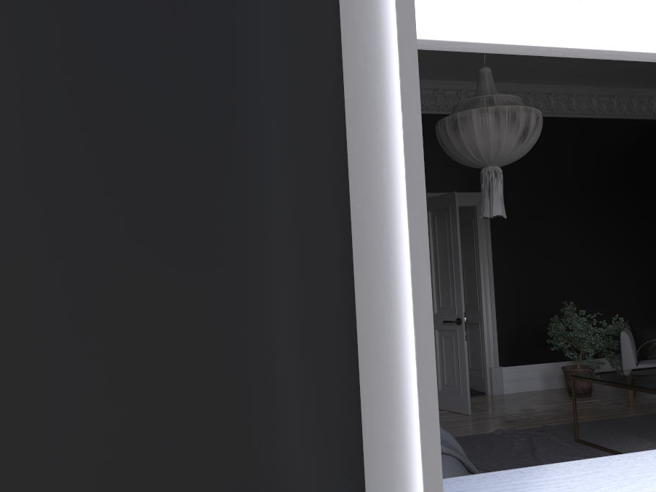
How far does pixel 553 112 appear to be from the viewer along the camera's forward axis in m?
8.48

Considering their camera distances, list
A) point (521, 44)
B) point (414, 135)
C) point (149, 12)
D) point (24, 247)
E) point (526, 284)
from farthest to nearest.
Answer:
1. point (526, 284)
2. point (521, 44)
3. point (149, 12)
4. point (24, 247)
5. point (414, 135)

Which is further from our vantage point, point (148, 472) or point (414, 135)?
point (148, 472)

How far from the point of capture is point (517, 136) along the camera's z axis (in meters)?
4.56

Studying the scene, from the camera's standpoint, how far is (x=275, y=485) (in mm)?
1104

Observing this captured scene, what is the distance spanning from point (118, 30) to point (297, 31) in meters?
0.31

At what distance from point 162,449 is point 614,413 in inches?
252

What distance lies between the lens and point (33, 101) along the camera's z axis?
3.48 ft

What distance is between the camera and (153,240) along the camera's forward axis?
3.57ft

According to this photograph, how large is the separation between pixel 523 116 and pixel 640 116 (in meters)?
5.26

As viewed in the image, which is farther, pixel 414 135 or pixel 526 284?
pixel 526 284

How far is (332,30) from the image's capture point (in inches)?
47.3

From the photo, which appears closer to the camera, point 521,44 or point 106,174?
point 106,174

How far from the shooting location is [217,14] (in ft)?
3.77

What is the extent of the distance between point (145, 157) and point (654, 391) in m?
4.42

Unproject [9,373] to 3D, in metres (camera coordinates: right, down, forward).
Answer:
(-0.50, 0.20, 1.01)

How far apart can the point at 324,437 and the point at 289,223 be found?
0.38 meters

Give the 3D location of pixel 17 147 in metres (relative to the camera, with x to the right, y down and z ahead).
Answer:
(-0.50, -0.16, 1.05)

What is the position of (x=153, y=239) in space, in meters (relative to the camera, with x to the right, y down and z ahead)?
(-0.29, -0.01, 1.09)

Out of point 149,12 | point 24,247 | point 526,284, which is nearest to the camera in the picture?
point 24,247

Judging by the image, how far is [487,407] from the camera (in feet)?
23.3

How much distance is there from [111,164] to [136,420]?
426mm

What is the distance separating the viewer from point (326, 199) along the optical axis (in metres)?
1.17
